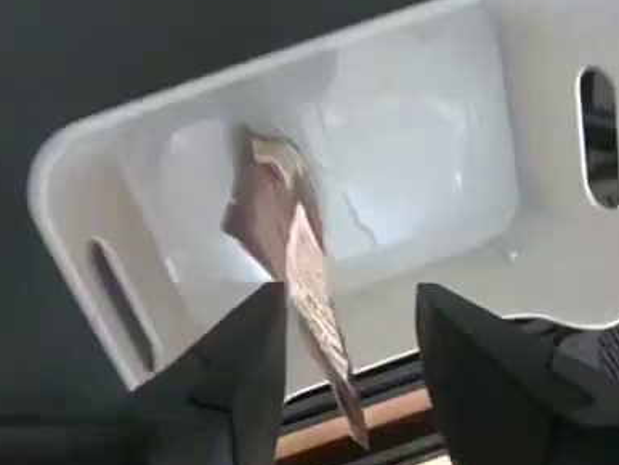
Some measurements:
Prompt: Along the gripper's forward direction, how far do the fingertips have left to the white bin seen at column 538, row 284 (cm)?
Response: 11.1 cm

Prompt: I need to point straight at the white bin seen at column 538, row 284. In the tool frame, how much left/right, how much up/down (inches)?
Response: right: 3.8 in, then down: 2.2 in

